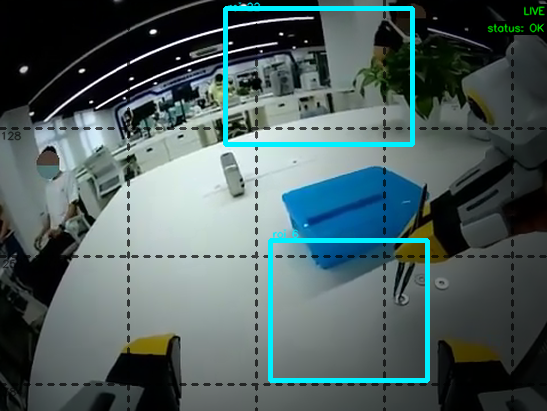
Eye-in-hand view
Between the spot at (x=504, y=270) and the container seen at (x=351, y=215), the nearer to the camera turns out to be the spot at (x=504, y=270).
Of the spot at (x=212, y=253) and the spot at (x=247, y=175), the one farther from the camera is the spot at (x=247, y=175).
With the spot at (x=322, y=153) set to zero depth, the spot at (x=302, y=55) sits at 389.6 cm.
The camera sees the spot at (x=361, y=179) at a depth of 35.4 cm.
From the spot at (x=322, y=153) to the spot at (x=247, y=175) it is 20.2 cm.
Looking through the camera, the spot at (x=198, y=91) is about 455.1 cm away.
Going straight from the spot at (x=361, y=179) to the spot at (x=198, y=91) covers 514.0 cm.
